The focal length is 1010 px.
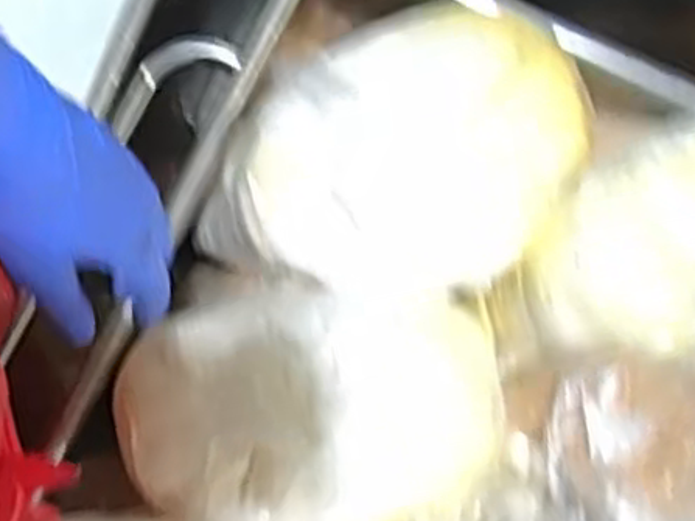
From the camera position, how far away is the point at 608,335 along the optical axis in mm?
685

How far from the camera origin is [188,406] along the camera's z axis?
2.090 feet

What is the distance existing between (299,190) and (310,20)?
25.1 cm

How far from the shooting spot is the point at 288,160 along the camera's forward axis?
68.9cm

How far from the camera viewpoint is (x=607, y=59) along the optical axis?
2.776 feet

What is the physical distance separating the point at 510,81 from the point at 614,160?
89 millimetres

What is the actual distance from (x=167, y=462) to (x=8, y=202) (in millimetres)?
249

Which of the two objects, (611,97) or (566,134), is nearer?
(566,134)

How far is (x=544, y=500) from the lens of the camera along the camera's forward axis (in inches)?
25.81

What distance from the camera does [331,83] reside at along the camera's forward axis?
692 mm

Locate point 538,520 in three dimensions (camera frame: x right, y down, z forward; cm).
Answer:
(11.7, 16.0, 63.2)

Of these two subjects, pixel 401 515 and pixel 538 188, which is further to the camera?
pixel 538 188

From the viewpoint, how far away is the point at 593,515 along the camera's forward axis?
0.625m

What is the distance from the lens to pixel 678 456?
2.063 ft

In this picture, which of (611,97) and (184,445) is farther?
(611,97)

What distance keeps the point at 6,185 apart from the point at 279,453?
25.5cm

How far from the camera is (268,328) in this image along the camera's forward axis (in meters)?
0.645

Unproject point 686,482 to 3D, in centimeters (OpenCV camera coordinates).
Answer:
(20.2, 13.4, 62.8)

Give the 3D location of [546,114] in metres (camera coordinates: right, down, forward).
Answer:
(0.133, -0.098, 0.721)

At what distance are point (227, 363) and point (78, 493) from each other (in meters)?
0.156

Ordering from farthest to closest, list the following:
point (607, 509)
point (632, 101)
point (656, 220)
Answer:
point (632, 101)
point (656, 220)
point (607, 509)

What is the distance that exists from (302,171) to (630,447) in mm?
272

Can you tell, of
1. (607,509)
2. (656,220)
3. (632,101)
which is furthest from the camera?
(632,101)
